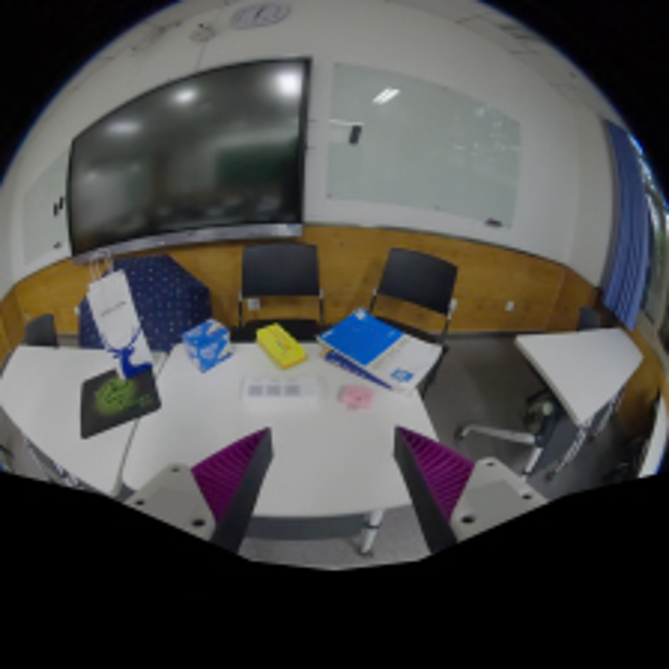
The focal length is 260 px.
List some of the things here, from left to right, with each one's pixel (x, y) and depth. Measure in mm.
- blue tissue box: [207, 344]; 623 mm
- yellow box: [282, 347]; 703 mm
- black chair: [291, 267]; 1397 mm
- white power strip: [300, 389]; 594 mm
- blue book: [330, 356]; 720 mm
- pink sticky note pad: [353, 395]; 607 mm
- blue book: [362, 338]; 777 mm
- glass whiteboard: [392, 138]; 1234 mm
- black chair: [419, 279]; 1435 mm

